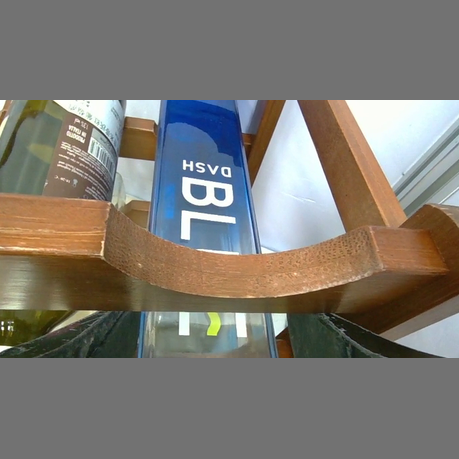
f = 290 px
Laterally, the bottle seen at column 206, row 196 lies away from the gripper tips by 0.6 cm to the left.
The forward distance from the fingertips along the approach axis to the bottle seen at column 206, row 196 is 5.8 cm.
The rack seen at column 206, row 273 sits 6.2 cm from the gripper's fingertips.
